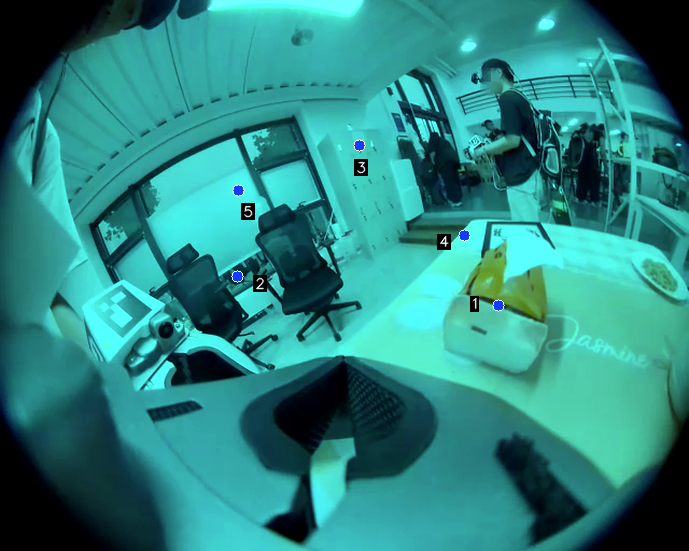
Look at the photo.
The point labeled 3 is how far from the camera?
6.0 feet
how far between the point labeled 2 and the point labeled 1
9.1 feet
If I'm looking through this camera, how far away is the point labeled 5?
6.2 feet
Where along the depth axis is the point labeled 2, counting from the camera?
7.2 feet
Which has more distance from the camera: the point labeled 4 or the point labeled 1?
The point labeled 4
